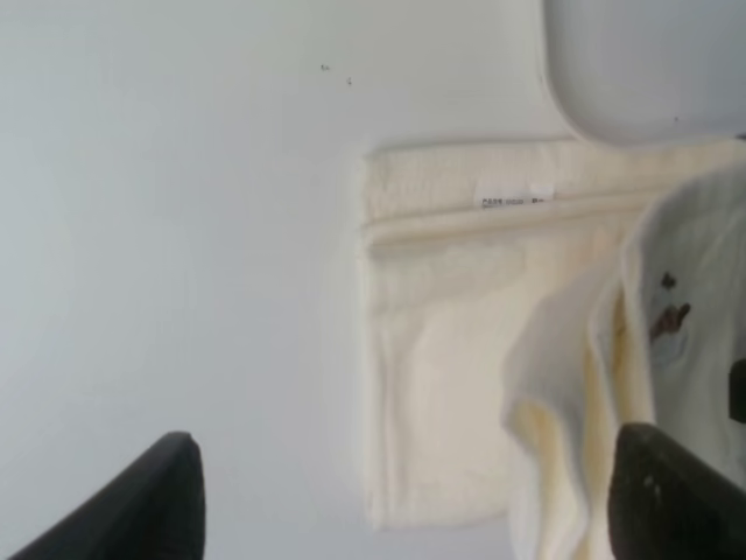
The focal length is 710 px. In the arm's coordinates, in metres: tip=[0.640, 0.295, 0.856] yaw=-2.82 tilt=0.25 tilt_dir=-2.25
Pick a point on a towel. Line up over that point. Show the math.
Towel: pixel (455, 351)
Where the gripper would land: (311, 277)
Offset right in the picture ≈ 0.051 m
Offset up in the picture ≈ -0.031 m
Picture right, in the arm's axes = (cos(yaw), sin(yaw)) = (cos(-2.82), sin(-2.82)) = (-0.949, -0.316)
Picture up, in the arm's axes = (-sin(yaw), cos(yaw)) = (0.316, -0.949)
Move = offset right × picture right + offset up × picture up = 0.051 × (-0.949, -0.316) + (-0.031) × (0.316, -0.949) = (-0.058, 0.013) m
New position = tip + move = (0.640, 0.295) + (-0.058, 0.013) = (0.582, 0.308) m
Distance to move = √((-0.058)² + 0.013²) = 0.059 m
Lined up before the move (within 0.02 m)? 0.059 ≥ 0.02, so no
